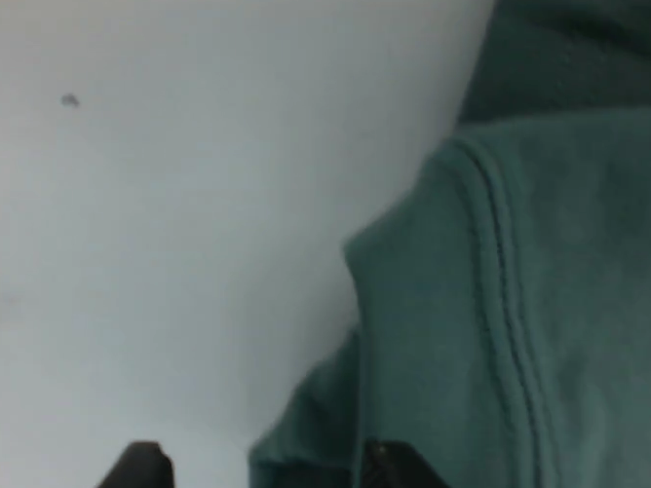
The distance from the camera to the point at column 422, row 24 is 17.0 cm.
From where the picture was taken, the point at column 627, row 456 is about 17.1 cm away.
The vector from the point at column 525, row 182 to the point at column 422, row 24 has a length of 3.5 cm.
